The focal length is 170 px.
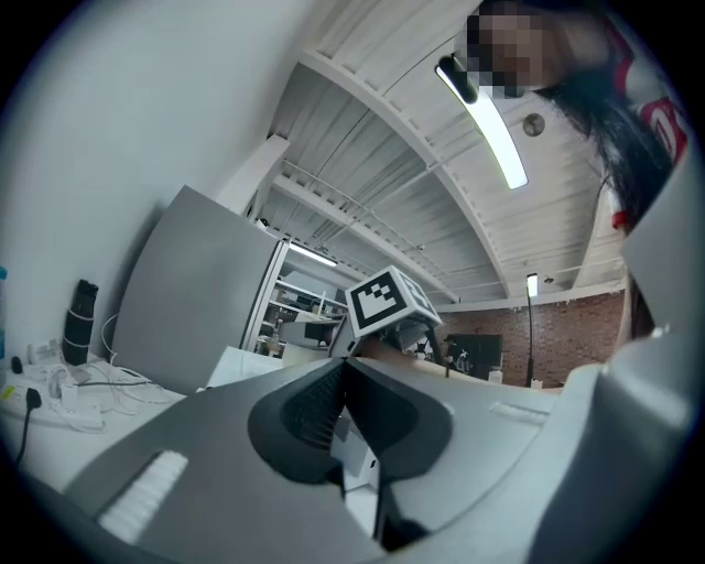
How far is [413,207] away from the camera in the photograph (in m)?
2.105

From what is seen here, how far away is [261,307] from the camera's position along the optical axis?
636 millimetres

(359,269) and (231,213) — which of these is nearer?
(231,213)

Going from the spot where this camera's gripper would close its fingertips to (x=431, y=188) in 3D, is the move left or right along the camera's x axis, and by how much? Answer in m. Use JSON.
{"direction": "right", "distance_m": 0.947}

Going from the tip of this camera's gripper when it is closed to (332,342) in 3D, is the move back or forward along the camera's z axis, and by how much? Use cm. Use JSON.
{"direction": "forward", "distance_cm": 5.8}

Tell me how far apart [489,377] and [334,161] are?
15.785ft

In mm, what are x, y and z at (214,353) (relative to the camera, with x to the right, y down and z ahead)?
(-521, 274, 492)

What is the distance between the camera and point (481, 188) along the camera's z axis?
1474mm

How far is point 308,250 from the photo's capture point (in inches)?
121.04

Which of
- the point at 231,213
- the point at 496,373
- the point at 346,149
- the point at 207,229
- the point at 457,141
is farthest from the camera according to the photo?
the point at 496,373

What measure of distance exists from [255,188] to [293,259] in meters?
2.726

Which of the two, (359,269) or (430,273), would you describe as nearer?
(430,273)

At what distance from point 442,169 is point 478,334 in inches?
147.44

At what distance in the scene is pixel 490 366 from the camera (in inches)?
106.91

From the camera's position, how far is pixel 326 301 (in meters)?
3.634

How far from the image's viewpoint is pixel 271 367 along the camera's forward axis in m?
0.325

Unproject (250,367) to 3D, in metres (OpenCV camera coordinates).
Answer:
(-0.203, 0.174, 0.280)

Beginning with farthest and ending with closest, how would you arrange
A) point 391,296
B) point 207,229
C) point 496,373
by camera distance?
point 496,373 → point 207,229 → point 391,296

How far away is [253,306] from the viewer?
624 millimetres

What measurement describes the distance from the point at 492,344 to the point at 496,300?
3.945ft

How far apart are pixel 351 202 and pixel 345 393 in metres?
2.524

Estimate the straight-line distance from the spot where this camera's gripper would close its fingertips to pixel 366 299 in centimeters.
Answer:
7.0

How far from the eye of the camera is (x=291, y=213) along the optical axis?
2784mm

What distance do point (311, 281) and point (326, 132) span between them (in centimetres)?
344.8

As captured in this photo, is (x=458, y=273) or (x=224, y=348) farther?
(x=458, y=273)

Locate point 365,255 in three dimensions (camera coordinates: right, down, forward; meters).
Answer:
(0.273, -0.552, 3.537)

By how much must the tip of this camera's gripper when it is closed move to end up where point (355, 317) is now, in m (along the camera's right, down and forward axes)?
(-0.005, -0.016, 0.053)
